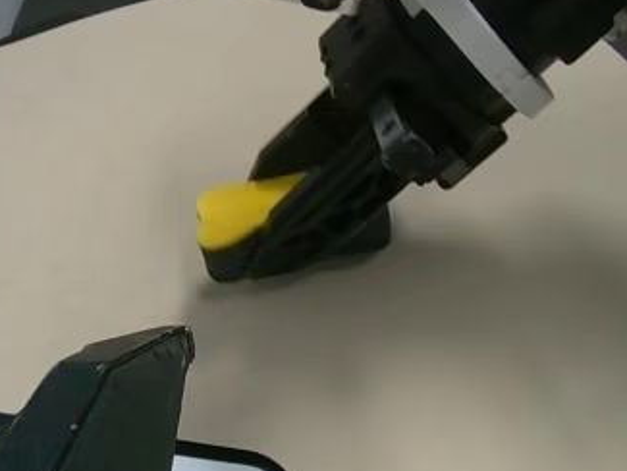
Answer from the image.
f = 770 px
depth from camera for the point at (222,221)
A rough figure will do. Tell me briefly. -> It's roughly 11 inches from the lens.
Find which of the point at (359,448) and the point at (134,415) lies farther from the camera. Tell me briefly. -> It's the point at (359,448).
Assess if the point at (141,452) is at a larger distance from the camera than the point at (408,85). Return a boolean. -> False
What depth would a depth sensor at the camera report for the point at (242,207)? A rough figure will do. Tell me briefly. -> Close to 11 inches.
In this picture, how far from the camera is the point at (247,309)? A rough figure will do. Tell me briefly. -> Estimated at 11 inches.
